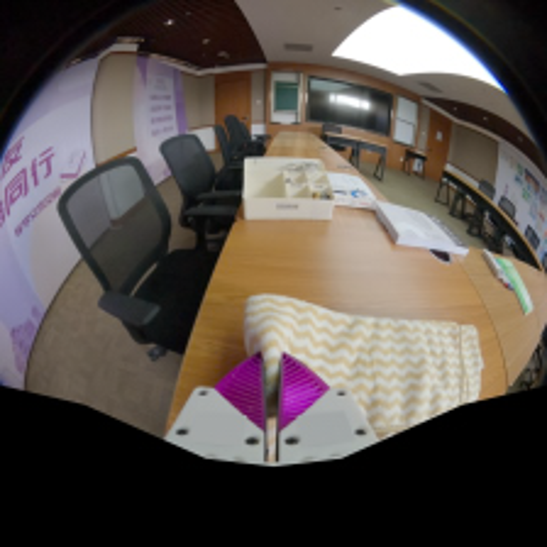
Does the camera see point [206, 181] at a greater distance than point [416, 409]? yes
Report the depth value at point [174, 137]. about 976 mm
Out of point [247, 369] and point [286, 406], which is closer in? point [286, 406]
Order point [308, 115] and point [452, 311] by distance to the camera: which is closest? point [452, 311]
